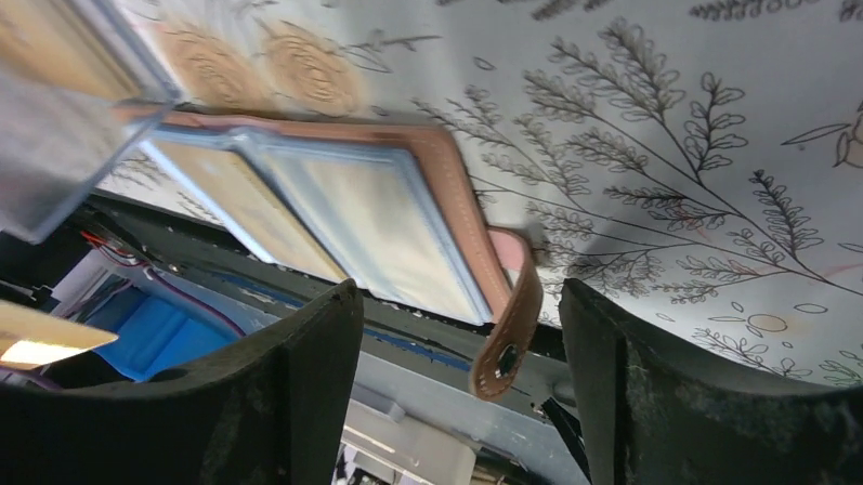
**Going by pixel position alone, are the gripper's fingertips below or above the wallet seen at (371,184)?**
Below.

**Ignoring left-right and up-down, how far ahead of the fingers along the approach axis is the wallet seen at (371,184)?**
2.0 centimeters.

